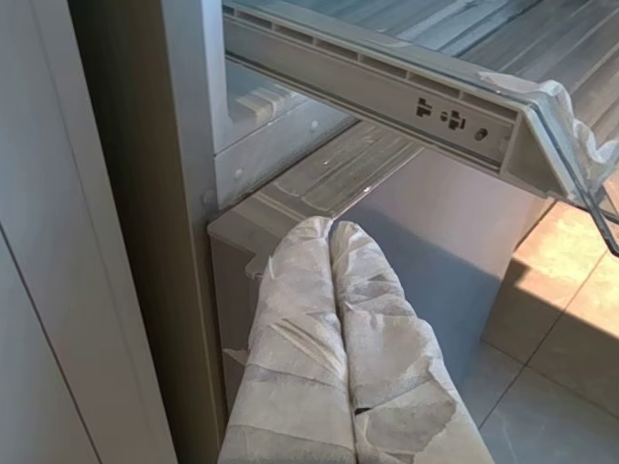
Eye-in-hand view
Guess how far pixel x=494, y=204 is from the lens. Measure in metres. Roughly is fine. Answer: 0.74
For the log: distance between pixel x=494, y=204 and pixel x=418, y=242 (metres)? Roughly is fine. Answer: 0.21
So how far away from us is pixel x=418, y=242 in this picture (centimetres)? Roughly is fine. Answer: 57
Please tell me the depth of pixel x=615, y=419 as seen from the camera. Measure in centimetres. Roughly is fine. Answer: 121
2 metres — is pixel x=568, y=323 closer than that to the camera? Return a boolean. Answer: true
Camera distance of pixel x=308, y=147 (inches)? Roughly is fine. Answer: 18
